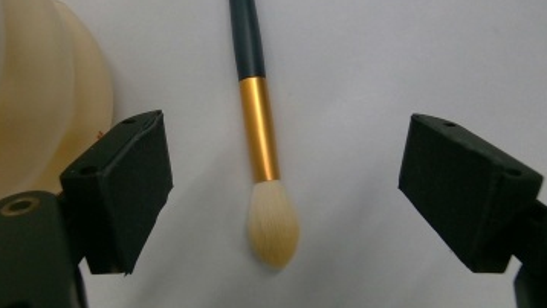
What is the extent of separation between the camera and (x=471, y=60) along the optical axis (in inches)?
6.62

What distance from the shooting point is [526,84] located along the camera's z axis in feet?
0.56

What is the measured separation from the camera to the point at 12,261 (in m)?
0.06

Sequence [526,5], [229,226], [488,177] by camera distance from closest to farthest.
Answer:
[488,177] → [229,226] → [526,5]

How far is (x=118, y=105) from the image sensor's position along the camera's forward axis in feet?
0.50

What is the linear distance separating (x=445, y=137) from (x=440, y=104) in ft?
0.27

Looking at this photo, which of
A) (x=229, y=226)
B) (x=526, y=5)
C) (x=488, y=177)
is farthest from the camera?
(x=526, y=5)

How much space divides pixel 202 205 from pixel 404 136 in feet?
0.33

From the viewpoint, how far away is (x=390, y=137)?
0.16 meters

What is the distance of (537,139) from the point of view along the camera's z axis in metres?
0.17

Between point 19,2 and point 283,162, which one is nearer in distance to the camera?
point 19,2

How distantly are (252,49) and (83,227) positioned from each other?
10.7 centimetres

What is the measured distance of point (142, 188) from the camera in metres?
0.09

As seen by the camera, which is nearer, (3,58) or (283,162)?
(3,58)

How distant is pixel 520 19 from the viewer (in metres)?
0.17

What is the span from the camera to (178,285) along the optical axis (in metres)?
0.15

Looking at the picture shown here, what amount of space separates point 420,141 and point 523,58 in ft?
0.38

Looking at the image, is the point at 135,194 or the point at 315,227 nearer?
the point at 135,194

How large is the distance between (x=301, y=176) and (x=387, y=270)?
0.06 metres

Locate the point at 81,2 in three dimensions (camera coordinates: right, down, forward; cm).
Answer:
(-8.9, -7.1, 15.4)

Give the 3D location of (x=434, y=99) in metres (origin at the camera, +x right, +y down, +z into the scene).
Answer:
(0.079, -0.027, 0.165)

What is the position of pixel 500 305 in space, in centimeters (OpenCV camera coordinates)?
(10.9, 7.3, 15.8)
